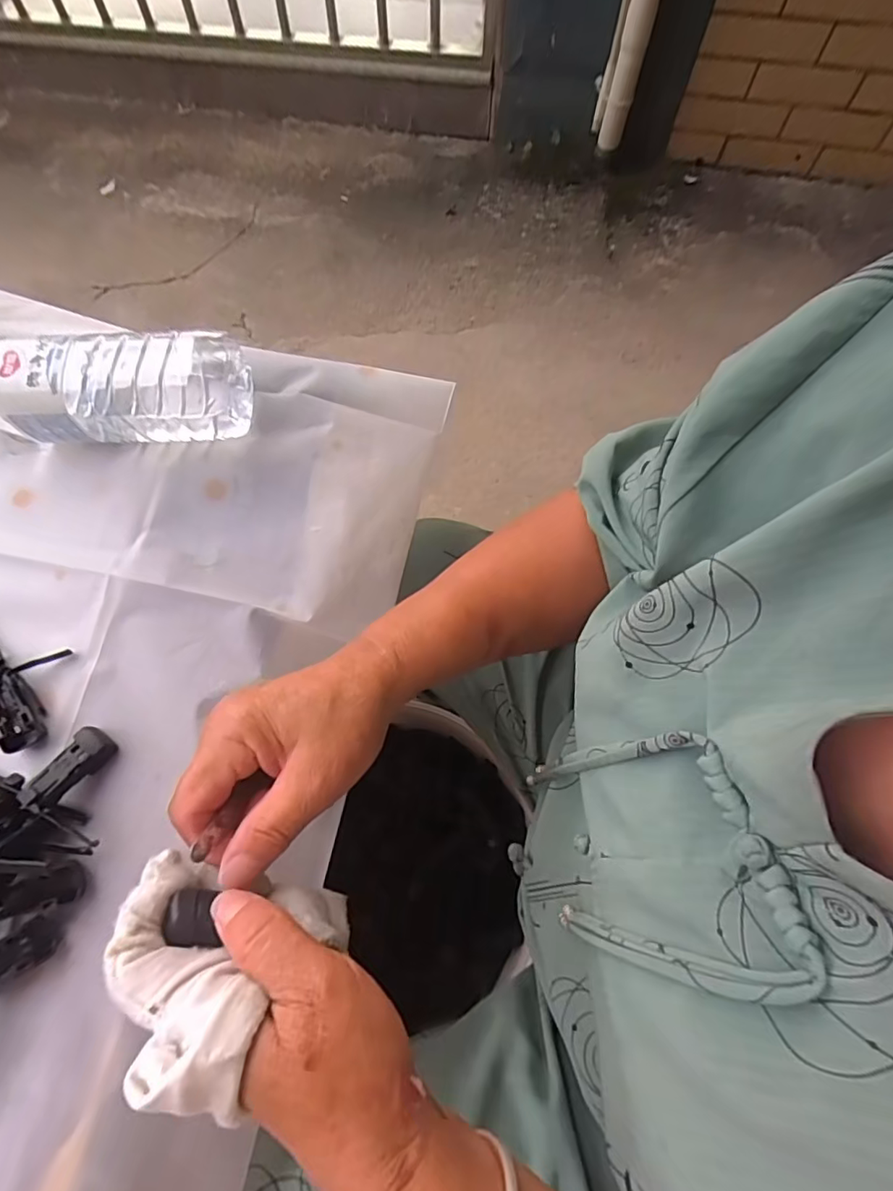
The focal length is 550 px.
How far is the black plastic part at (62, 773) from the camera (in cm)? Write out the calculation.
Opposite edges: (105, 732), (29, 808)
Real size ≈ 6.0 cm
Size in pixels = √((105 − 29)² + (808 − 732)²) = 107 px
Distance from the camera = focal length × real size / size in pixels = 550 × 6.0 / 107 = 30.8 cm
